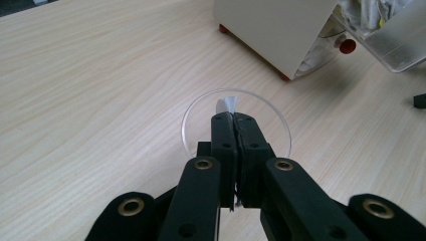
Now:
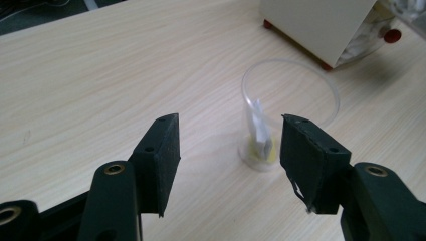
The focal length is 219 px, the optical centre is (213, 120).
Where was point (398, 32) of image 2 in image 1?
[353, 43]
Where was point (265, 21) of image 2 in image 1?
[221, 26]
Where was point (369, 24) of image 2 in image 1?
[325, 35]
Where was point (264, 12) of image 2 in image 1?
[219, 16]
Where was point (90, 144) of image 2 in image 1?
[10, 197]
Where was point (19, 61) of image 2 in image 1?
out of view
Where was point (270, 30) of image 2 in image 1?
[227, 35]
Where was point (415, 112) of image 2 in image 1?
[370, 123]
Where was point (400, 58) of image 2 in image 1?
[355, 63]
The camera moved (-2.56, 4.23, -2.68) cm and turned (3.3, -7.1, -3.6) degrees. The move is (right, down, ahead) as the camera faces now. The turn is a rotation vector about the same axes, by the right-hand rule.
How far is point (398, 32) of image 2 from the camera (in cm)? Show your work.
In image 1: (353, 43)
Lens distortion: small
With the camera's turn undone = (353, 43) rotated by (-3.3, 7.1, 3.6) degrees = (396, 61)
Disparity in y = 61 - 32 = 29 px
Pixels from centre = 61 - 120 = -59 px
Depth = (focal length * move down - pixels from centre * move ahead) / disparity = (219 * 4.23 - (-59) * (-2.68)) / 29 = (926.37 - 158.12) / 29 = 768.25 / 29 = 26.5 cm
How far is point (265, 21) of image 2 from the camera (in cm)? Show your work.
In image 1: (221, 26)
Lens distortion: small
With the camera's turn undone = (221, 26) rotated by (-3.3, 7.1, 3.6) degrees = (253, 41)
Disparity in y = 41 - 21 = 20 px
Pixels from centre = 41 - 120 = -79 px
Depth = (focal length * move down - pixels from centre * move ahead) / disparity = (219 * 4.23 - (-79) * (-2.68)) / 20 = (926.37 - 211.72) / 20 = 714.65 / 20 = 35.7 cm
